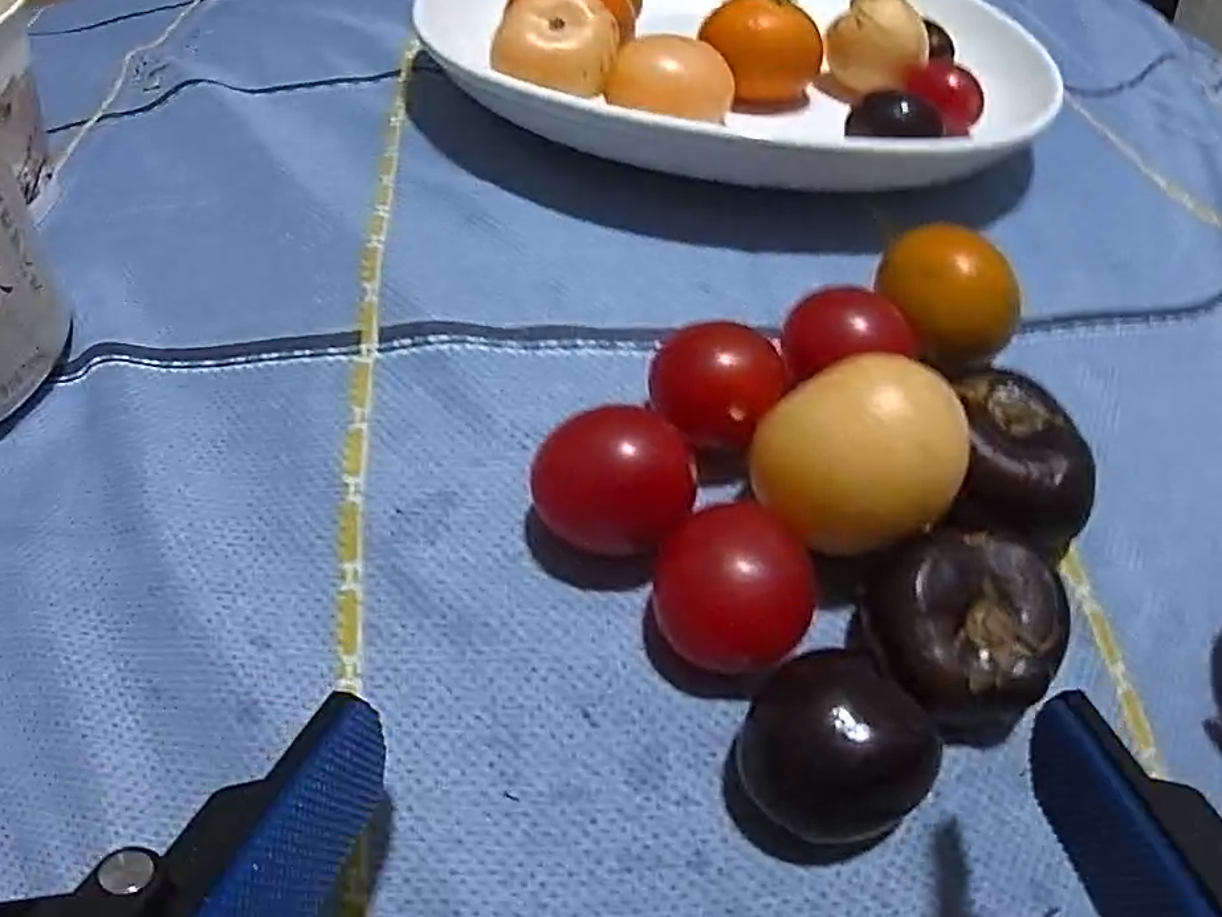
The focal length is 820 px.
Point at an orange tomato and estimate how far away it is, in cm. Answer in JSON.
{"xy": [765, 39], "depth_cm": 25.2}
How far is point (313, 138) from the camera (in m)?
0.250
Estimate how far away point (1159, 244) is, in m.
0.272
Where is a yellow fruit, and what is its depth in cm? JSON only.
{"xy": [860, 457], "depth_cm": 14.0}
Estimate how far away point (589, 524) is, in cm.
14.7
